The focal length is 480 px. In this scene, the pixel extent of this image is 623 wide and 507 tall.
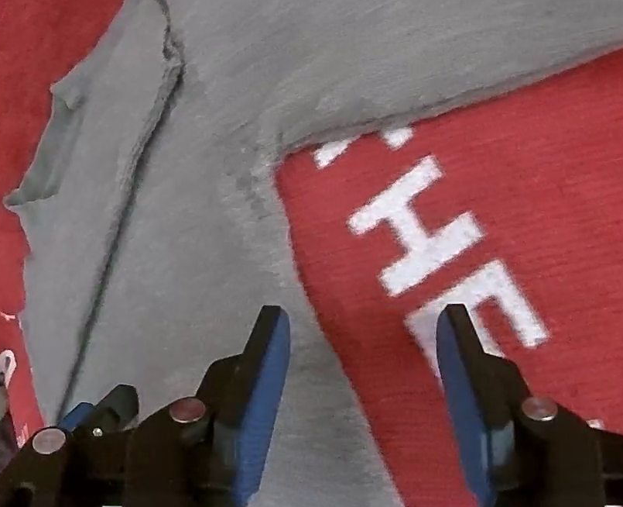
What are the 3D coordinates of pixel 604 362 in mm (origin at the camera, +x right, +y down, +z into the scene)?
(83, 34, 116)

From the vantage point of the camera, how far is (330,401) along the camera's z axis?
162mm

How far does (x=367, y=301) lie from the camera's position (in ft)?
0.523

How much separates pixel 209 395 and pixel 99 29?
0.302 metres

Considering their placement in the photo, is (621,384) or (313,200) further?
(313,200)

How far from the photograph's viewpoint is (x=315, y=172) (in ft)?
0.576

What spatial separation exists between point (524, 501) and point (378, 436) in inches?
3.41

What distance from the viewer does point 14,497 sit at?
0.063 meters

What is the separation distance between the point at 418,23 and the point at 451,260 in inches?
3.15

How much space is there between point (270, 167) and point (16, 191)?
1.059 feet

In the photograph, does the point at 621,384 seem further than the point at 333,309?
No

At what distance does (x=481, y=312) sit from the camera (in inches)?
5.38

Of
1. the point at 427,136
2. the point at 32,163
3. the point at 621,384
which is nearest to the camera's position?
the point at 621,384

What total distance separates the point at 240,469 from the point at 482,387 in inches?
1.91

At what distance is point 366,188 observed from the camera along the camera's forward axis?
0.536 feet

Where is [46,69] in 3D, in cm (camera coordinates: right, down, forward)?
(-20.5, -13.1, 30.2)

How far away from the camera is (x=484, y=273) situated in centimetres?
13.8

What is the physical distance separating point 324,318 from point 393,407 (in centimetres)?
3.9

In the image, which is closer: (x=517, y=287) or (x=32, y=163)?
(x=517, y=287)

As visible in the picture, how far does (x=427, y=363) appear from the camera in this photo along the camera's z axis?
0.146 m

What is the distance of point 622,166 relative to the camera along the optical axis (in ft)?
0.377

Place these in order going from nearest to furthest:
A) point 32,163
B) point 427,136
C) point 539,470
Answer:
point 539,470 → point 427,136 → point 32,163

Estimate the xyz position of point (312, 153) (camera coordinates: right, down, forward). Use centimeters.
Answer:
(0.0, -3.7, 17.7)
